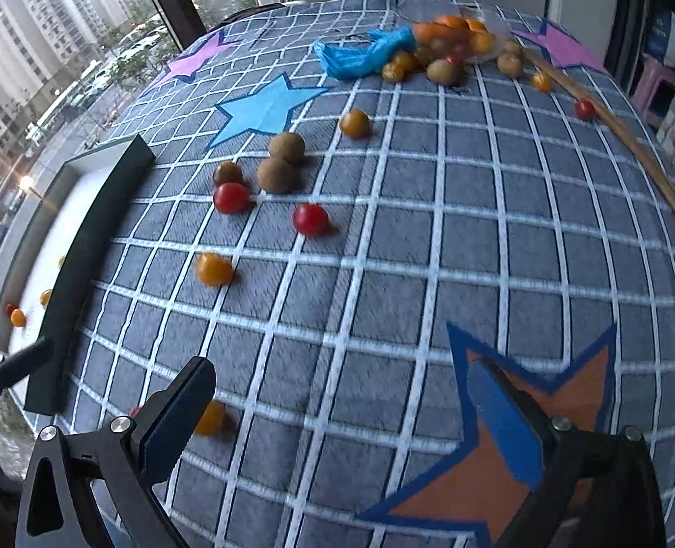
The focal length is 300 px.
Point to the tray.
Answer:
(43, 243)

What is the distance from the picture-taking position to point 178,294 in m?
0.179

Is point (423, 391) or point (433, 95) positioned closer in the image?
point (423, 391)

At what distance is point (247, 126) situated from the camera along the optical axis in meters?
0.246

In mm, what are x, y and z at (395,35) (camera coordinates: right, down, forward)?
(54, -224, 215)

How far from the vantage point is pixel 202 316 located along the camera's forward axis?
16.9cm

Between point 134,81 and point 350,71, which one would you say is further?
point 134,81

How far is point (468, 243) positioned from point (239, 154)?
185 millimetres

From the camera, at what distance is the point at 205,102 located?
0.962 ft

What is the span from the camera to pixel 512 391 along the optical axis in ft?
0.257

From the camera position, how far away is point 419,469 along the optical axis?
0.112 metres

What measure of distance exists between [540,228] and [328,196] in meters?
0.134

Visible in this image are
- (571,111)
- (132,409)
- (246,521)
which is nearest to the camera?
(246,521)

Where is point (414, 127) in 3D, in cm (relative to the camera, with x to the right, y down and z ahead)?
(5.8, -11.0, 20.3)

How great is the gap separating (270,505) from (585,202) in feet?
0.860

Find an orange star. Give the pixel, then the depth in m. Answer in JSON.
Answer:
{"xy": [535, 459], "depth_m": 0.055}

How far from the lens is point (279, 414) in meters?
0.136

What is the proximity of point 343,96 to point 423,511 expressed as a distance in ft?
0.989

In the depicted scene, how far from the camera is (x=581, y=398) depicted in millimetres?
106
